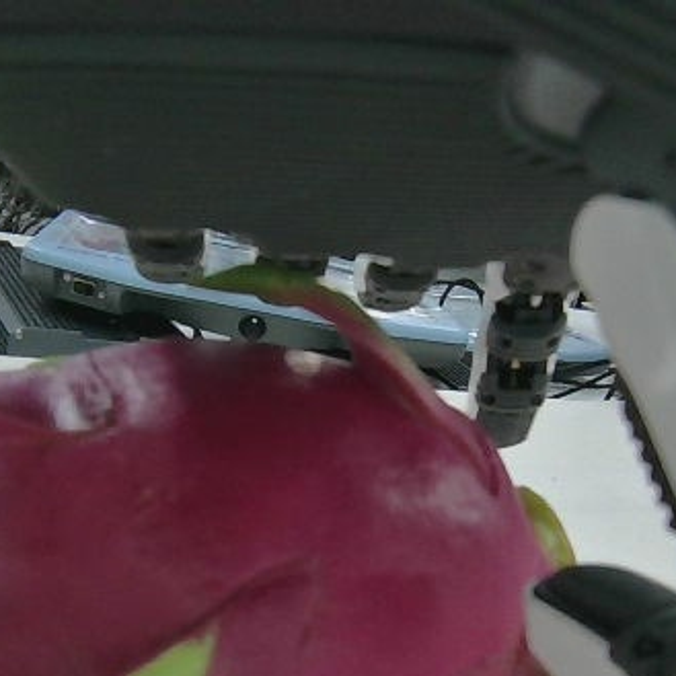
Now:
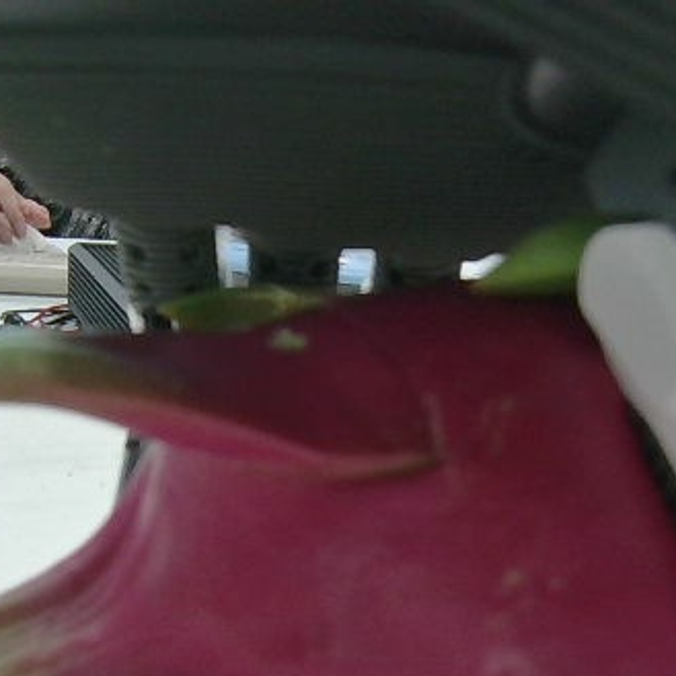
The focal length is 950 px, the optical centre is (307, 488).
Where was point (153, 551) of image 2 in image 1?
moved
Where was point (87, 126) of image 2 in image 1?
on the gripper
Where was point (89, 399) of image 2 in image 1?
moved
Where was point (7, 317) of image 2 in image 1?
out of view
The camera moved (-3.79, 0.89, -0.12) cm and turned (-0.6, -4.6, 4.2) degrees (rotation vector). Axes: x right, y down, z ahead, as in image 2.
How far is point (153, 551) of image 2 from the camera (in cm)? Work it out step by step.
Match in image 1: it moved, so can't triangulate
Estimated depth: about 10.6 cm
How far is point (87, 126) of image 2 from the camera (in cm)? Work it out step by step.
Match in image 1: it moves with the camera, so can't triangulate
Estimated depth: about 8.0 cm
